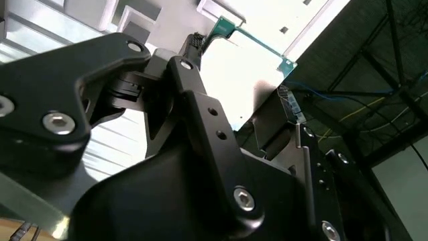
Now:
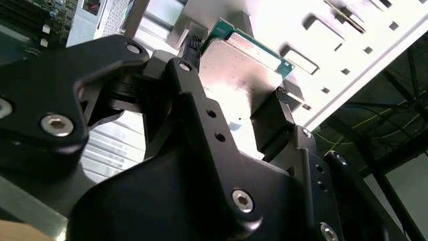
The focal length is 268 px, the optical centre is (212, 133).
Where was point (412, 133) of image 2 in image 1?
[401, 127]
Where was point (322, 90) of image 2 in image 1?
hidden
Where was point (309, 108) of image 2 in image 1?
hidden
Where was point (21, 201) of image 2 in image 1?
on the gripper
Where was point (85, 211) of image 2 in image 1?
on the gripper
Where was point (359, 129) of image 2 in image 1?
[347, 122]
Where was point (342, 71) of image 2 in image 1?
[280, 28]
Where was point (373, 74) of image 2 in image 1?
[318, 32]
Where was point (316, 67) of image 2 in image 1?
[243, 19]
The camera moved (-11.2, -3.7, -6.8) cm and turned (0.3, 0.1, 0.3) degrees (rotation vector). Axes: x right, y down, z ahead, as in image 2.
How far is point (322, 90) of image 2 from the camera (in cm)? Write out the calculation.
Same point in image 1: hidden, so can't triangulate
Estimated depth ≈ 42.3 cm
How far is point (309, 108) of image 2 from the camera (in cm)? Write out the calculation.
Same point in image 1: hidden, so can't triangulate
Estimated depth ≈ 44.8 cm
